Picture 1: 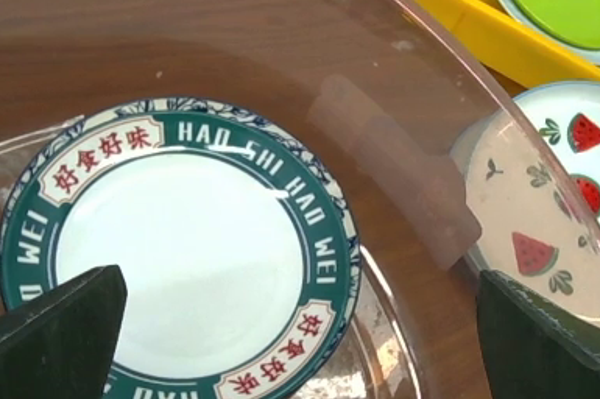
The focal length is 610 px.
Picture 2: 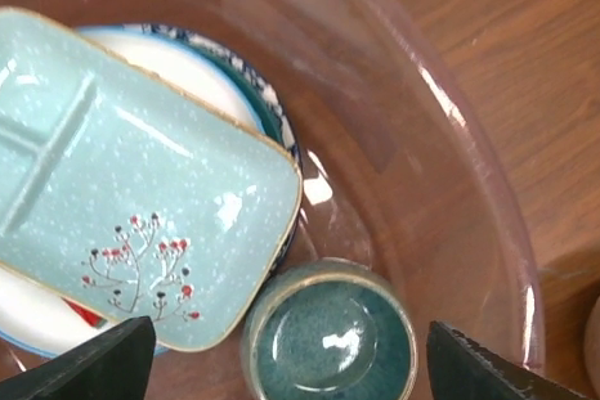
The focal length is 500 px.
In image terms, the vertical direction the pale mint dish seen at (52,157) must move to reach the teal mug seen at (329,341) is down.
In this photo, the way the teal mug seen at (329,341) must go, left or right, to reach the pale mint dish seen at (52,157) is left.
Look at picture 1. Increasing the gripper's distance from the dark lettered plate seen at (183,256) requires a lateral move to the right.
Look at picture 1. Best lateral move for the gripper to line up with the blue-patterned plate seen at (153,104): left.
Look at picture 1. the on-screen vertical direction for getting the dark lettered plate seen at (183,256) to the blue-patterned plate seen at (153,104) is up
